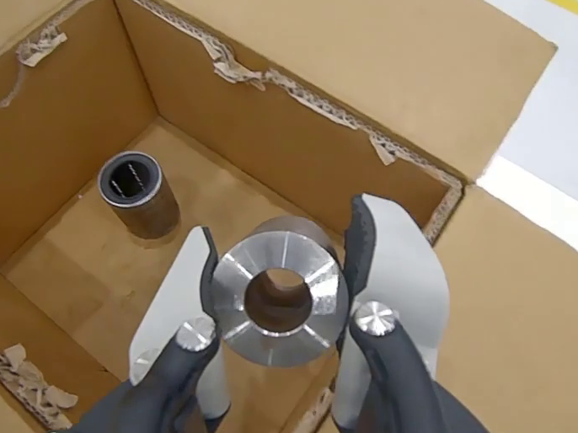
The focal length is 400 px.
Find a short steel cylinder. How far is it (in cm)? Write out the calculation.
Position in the image: (141, 200)
Endpoints: (112, 158), (170, 231)
Apparent size = √((170 − 112)² + (231 − 158)²) = 93 px
Physical size ≈ 7.8 cm
Distance from the camera = focal length × physical size ÷ apparent size = 400 × 7.8 ÷ 93 = 33.5 cm
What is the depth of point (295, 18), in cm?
26.5
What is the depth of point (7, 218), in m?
0.34
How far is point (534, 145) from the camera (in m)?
1.21
